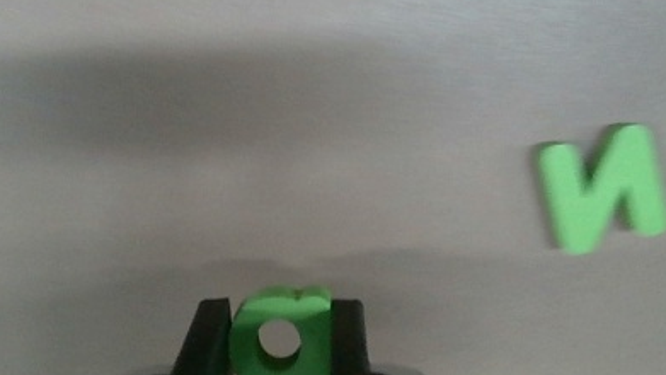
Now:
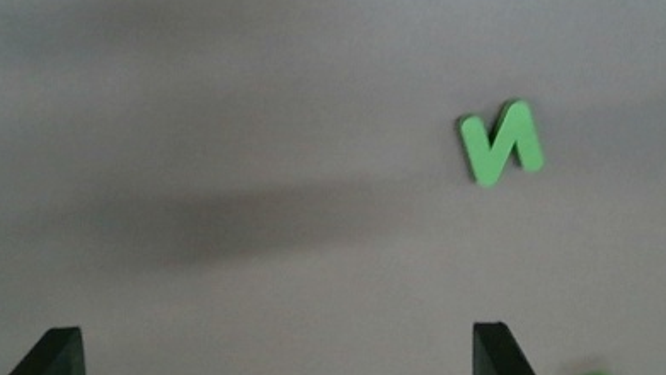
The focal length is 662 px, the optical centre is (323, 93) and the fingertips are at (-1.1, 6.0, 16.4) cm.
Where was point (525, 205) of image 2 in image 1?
[634, 288]
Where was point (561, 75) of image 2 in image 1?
out of view
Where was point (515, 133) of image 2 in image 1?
[624, 175]
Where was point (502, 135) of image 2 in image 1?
[604, 176]
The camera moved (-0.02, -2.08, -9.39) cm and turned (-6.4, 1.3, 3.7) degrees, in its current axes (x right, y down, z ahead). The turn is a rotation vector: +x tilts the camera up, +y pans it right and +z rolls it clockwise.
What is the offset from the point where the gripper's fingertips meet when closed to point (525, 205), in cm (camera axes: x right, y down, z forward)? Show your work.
Match in image 1: (634, 288)
Lens distortion: small
With the camera's turn undone = (634, 288) rotated by (6.4, -1.3, -3.7) degrees = (618, 189)
Parallax in x = 618 - 525 = 93 px
Pixels from centre = 618 - 323 = 295 px
Depth = (focal length × move right - pixels from centre × move ahead) / parallax = (662 × (-0.02) - 295 × (-9.39)) / 93 = (-13.24 - (-2770.05)) / 93 = 2756.81 / 93 = 29.6 cm
Right of the camera = (x - centre x) × depth / focal length = (525 - 323) × 29.6 / 662 = 9.0 cm
Down from the camera = (y - centre y) × depth / focal length = (205 - 93) × 29.6 / 662 = 5.0 cm
Offset = (right, down, depth) - fingertips = (9.0, 5.0, 29.6) - (-1.1, 6.0, 16.4) = (10.1, -1.0, 13.2) cm
Between the fingers? no
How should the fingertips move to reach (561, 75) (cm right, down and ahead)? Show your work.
Match in image 1: out of view, so can't triangulate
Depth ≈ 27.9 cm
Right of the camera = (x - centre x) × depth / focal length = (561 - 323) × 27.9 / 662 = 10.0 cm
Down from the camera = (y - centre y) × depth / focal length = (75 - 93) × 27.9 / 662 = -0.8 cm
Offset = (right, down, depth) - fingertips = (10.0, -0.8, 27.9) - (-1.1, 6.0, 16.4) = (11.1, -6.8, 11.5) cm
Between the fingers? no
